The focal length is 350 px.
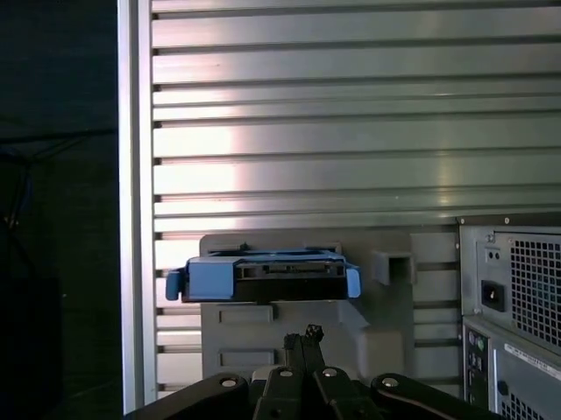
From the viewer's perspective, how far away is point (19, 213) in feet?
3.921

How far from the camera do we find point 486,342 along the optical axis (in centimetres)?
30.6

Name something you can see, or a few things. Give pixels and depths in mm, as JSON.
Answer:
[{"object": "disk", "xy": [263, 273], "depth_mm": 209}]

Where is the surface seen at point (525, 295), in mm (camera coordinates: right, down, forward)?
(196, 65, 275)

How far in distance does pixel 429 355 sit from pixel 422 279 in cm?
7.9

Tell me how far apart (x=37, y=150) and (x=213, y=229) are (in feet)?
3.634

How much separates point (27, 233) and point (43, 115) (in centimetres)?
42.6

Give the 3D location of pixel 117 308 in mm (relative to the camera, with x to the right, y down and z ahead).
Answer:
(-554, 323, 1174)

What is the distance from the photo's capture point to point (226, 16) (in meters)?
0.371

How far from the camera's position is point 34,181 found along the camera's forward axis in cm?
120.0

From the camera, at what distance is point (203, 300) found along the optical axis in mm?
206

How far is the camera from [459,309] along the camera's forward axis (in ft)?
1.174

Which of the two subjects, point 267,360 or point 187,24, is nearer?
point 267,360

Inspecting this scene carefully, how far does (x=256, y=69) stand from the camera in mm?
369

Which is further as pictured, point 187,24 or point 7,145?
point 7,145

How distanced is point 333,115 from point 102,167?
1069 millimetres

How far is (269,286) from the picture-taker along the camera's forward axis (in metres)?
0.208

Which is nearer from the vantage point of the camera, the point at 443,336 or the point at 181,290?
the point at 181,290
